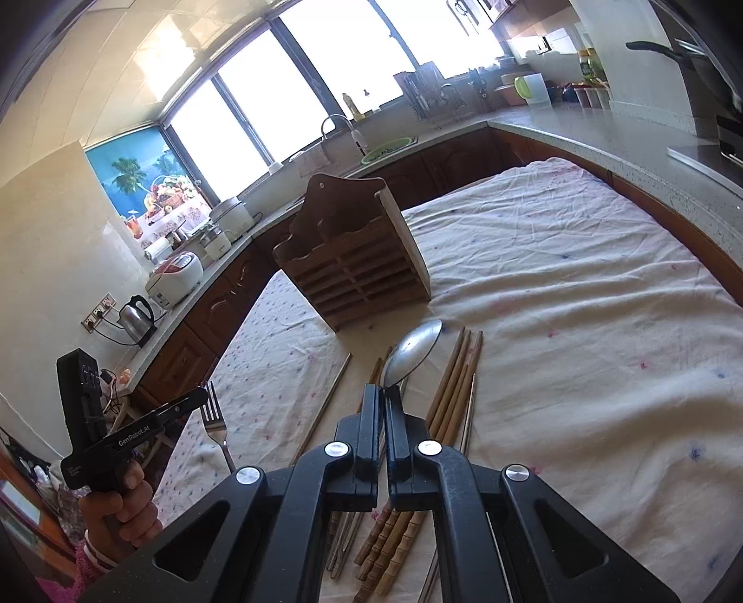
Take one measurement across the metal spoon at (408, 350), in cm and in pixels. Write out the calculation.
Real size ≈ 1.3 cm
Endpoints: (400, 342), (421, 363)
Size in the image = √((421 − 400)² + (363 − 342)²) = 30 px
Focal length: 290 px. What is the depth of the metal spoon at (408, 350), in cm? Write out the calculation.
Distance from the camera = focal length × real size ÷ size in the image = 290 × 1.3 ÷ 30 = 12.6 cm
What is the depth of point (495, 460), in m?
0.164
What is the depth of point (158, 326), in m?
1.140
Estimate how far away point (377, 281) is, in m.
0.325
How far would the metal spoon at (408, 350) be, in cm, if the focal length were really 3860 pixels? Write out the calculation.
Distance from the camera = focal length × real size ÷ size in the image = 3860 × 1.3 ÷ 30 = 167.3 cm
